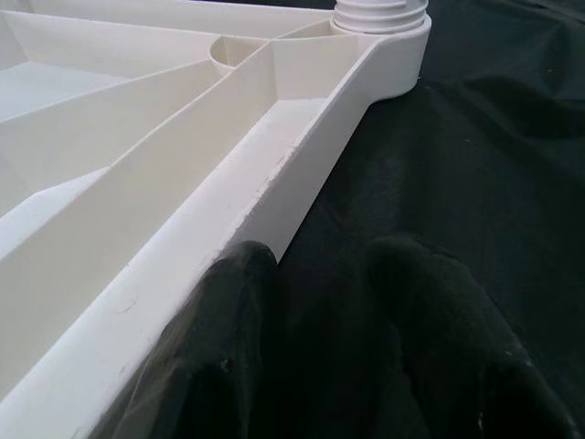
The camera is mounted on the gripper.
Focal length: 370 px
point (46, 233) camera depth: 4.2 inches
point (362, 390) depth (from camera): 3.9 inches
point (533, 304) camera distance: 4.8 inches
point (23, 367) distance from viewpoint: 4.1 inches
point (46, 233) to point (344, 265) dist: 3.6 inches
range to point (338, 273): 5.0 inches
